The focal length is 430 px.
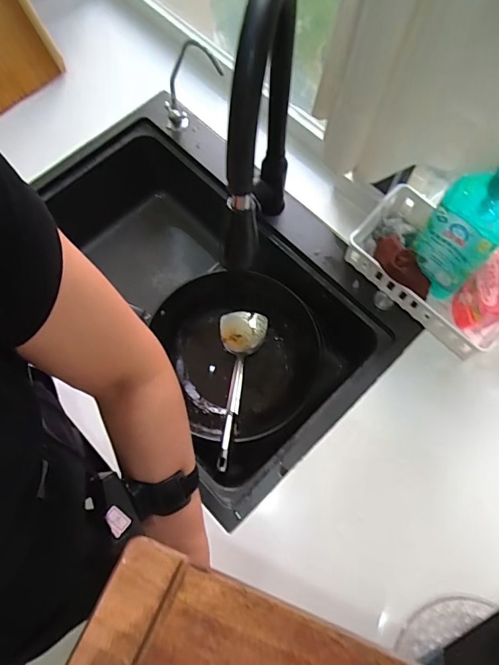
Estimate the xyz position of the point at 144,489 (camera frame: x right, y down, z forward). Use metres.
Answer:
(-0.102, 0.152, 0.421)

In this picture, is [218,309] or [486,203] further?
[218,309]

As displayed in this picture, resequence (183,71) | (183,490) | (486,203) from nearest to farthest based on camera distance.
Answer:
(183,490) → (486,203) → (183,71)

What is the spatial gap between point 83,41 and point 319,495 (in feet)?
3.95

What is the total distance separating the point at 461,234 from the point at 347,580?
0.48 m

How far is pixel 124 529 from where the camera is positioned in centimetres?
40.6

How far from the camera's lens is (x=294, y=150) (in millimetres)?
881

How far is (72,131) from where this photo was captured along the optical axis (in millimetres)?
1140

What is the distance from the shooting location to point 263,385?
2.791 feet

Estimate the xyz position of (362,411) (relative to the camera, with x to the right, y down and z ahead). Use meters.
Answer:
(0.169, 0.118, 0.652)

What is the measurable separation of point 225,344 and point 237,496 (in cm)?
34.7

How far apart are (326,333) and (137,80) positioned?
0.80m

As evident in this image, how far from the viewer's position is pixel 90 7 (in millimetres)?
1076

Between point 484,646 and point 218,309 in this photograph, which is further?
point 218,309

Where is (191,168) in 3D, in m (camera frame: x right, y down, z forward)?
(-0.114, -0.324, 0.859)

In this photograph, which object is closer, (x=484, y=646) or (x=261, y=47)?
(x=261, y=47)

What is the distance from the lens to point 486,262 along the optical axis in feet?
1.91

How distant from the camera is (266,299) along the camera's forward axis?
86.2 cm

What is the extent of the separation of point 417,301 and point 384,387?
0.14 m

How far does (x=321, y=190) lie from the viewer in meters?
0.88

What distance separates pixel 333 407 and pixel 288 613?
36.7 cm

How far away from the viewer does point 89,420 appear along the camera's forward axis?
2.127 feet

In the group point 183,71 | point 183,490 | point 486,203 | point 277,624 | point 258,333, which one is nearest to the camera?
point 277,624
